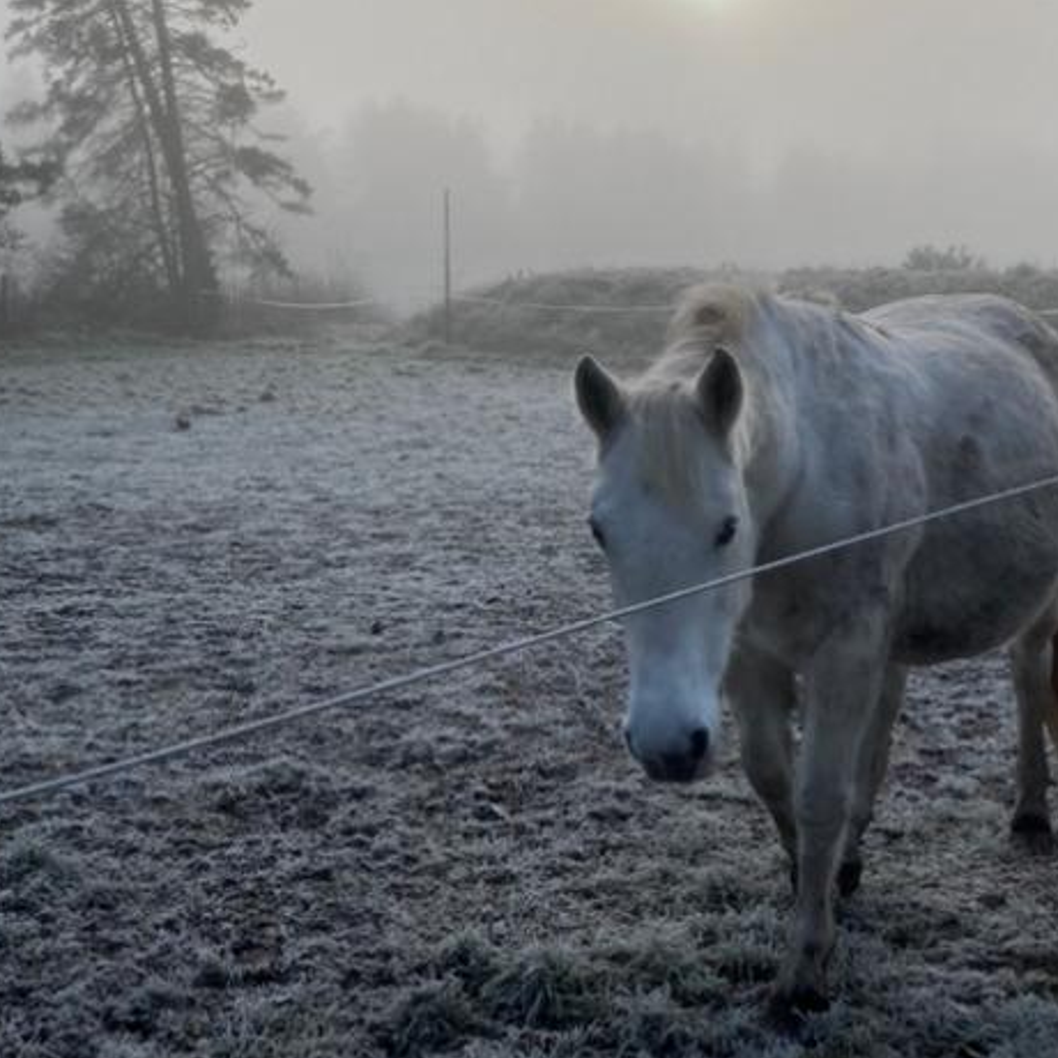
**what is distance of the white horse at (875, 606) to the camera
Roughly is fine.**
302 centimeters.

